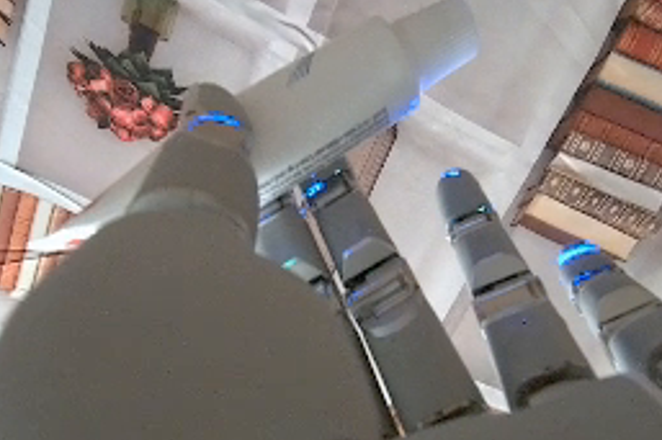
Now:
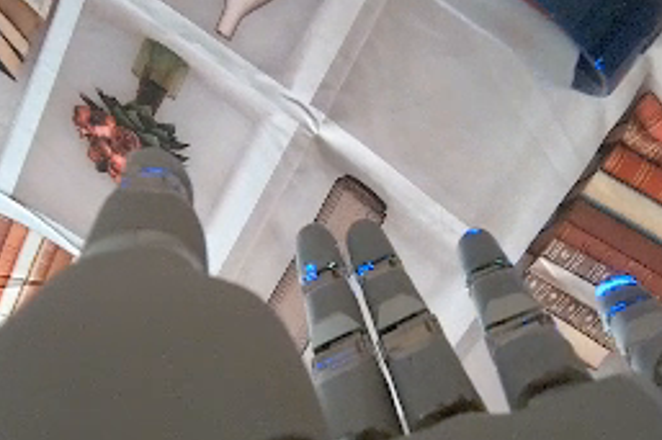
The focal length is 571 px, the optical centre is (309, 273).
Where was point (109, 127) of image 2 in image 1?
[105, 80]
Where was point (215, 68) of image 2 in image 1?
[205, 1]
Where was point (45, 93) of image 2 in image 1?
[35, 54]
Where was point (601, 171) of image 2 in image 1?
[615, 51]
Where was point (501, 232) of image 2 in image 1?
[517, 132]
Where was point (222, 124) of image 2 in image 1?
[220, 61]
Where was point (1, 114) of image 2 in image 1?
out of view
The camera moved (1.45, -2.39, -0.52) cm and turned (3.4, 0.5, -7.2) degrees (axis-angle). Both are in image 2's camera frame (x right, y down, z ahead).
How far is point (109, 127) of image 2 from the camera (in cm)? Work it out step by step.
In image 1: (105, 80)
Lens distortion: small, but non-square pixels can throw off triangulation
Estimated depth ≈ 48.1 cm
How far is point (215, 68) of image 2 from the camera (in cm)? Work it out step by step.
In image 1: (205, 1)
Lens distortion: small, but non-square pixels can throw off triangulation
Estimated depth ≈ 45.9 cm
